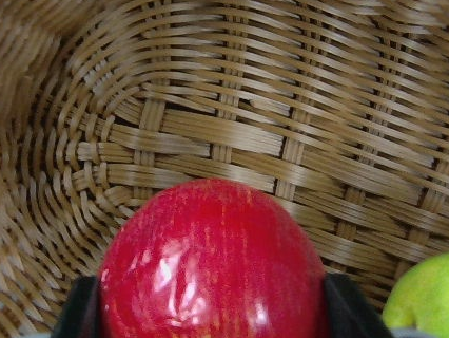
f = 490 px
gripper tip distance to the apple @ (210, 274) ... 3 cm
